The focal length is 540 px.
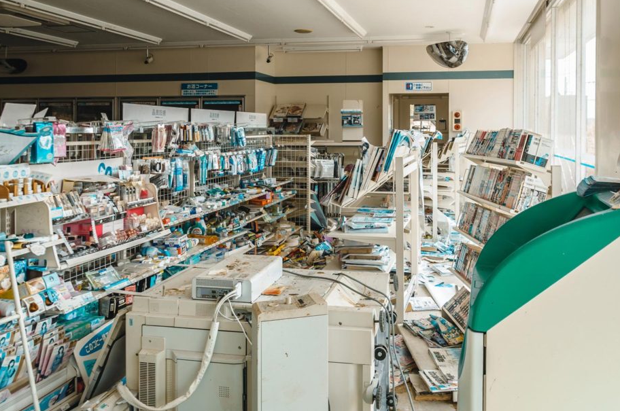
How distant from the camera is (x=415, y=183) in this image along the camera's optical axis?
216 inches

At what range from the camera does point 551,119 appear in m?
6.23

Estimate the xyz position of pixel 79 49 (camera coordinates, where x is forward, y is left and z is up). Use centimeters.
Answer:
(1072, 466, 316)

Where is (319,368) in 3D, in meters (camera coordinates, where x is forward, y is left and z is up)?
(1.67, -0.03, -0.51)

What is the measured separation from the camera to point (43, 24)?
27.2 ft

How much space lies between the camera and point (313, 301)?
5.66ft

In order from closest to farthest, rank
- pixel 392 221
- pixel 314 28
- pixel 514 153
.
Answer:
pixel 514 153
pixel 392 221
pixel 314 28

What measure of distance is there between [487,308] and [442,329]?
338cm

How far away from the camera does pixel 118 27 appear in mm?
8572

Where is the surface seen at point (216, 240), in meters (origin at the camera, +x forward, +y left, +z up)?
(5.75, 1.00, -0.37)

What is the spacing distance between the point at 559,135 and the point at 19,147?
5504mm

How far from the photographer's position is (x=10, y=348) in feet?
9.62

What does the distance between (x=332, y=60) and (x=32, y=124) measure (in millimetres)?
8268

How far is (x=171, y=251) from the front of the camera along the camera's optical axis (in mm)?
4727

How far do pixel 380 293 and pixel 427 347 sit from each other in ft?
7.77

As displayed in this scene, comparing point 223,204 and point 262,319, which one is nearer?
point 262,319

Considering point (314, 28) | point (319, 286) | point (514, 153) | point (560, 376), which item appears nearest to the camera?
point (560, 376)

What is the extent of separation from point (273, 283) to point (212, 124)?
4389 mm

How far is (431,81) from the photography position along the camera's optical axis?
34.3 feet

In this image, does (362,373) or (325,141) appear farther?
(325,141)

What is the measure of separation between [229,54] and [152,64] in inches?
64.6

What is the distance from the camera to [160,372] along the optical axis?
184cm

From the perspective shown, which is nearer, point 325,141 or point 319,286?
point 319,286
